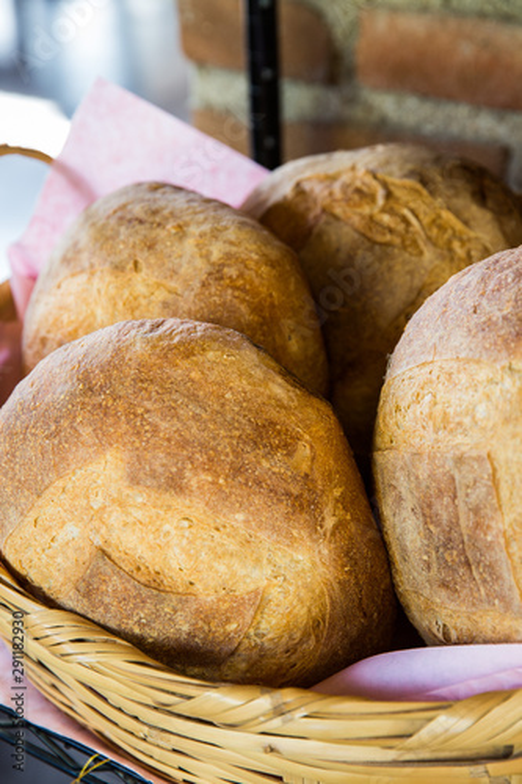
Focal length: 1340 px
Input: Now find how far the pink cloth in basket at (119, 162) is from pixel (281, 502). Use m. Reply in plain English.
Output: The segment joining pixel (281, 502) and the pink cloth in basket at (119, 162) has a length of 0.366 meters.
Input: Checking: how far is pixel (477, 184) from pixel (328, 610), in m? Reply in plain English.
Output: The direct distance between pixel (477, 184) and pixel (328, 610) works out to 0.305 meters.
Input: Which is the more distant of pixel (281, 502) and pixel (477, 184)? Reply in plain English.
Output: Out of pixel (281, 502) and pixel (477, 184), the one further from the camera is pixel (477, 184).
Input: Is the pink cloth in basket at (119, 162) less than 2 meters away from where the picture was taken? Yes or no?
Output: Yes
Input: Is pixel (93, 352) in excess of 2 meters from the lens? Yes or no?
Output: No
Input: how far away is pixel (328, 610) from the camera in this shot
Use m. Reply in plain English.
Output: The camera is separated from pixel (328, 610) by 0.710 meters.
